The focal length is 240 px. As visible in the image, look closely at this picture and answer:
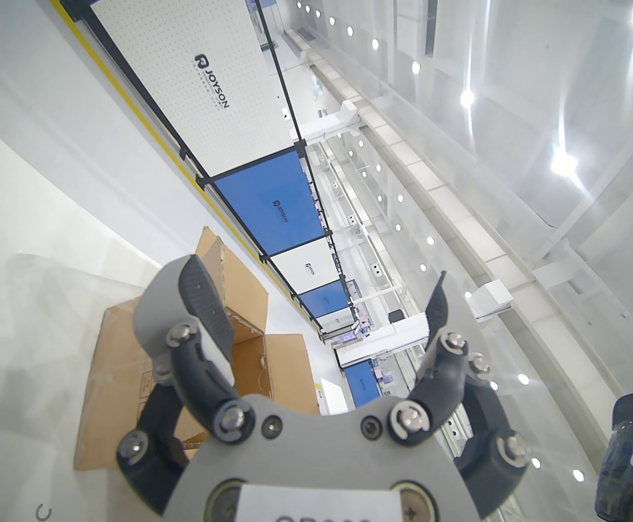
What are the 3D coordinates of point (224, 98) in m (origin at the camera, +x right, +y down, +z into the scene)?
(-0.849, -1.400, 1.966)

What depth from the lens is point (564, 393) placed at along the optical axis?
4.074 metres

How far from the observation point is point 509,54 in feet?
12.384

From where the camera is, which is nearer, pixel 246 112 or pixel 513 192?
pixel 246 112

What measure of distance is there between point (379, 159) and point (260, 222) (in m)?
6.051

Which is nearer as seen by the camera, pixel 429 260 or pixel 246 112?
pixel 246 112

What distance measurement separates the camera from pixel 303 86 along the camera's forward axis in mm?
7256

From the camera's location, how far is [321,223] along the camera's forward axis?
349.7 cm

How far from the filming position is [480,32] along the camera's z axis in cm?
392.3

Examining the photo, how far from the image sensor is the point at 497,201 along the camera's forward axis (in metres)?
5.308

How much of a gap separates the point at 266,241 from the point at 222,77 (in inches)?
79.95

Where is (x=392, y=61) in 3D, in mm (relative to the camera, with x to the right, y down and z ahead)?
(1881, -5405, 6121)

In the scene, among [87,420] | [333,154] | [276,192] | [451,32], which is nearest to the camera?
[87,420]

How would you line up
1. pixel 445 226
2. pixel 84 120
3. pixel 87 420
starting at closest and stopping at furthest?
pixel 87 420, pixel 84 120, pixel 445 226

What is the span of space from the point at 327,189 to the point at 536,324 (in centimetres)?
650.0

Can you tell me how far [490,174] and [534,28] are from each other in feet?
8.838

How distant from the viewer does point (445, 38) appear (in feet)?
15.158

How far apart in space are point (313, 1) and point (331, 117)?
384.1 cm

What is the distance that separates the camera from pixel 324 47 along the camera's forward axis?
7728mm

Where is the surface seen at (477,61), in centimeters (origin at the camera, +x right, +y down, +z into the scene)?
(301.9, -392.9, 428.8)

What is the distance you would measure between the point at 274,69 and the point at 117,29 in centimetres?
120.9

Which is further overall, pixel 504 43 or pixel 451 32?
pixel 451 32

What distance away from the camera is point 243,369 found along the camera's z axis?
0.583 metres
